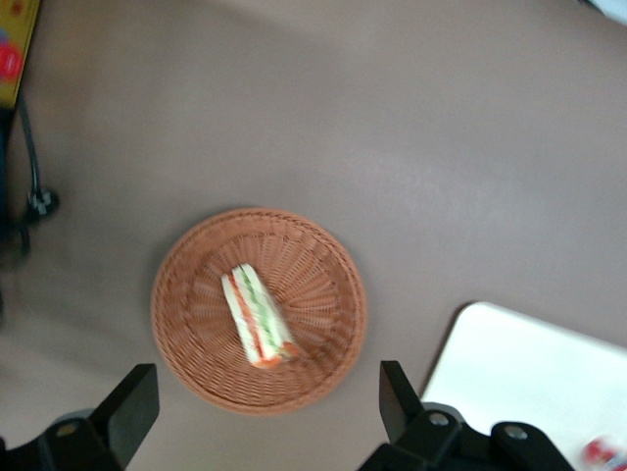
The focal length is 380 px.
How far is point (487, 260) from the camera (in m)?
0.575
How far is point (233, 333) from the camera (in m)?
0.559
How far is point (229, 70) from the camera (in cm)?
52.3
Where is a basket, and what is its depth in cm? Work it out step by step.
Location: (323, 364)
Endpoints: (151, 311), (366, 311)
Apparent size = 366 - 151 = 215 px
Real size: about 29.4 cm
Distance from the camera = focal length * real size / apparent size = 380 * 29.4 / 215 = 52.0 cm
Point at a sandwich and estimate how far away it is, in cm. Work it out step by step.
Location: (258, 317)
Endpoints: (236, 327), (275, 306)
Apparent size = sqrt((275 - 236)^2 + (327 - 306)^2) = 44 px
Real size: about 5.5 cm
Distance from the camera = focal length * real size / apparent size = 380 * 5.5 / 44 = 47.5 cm
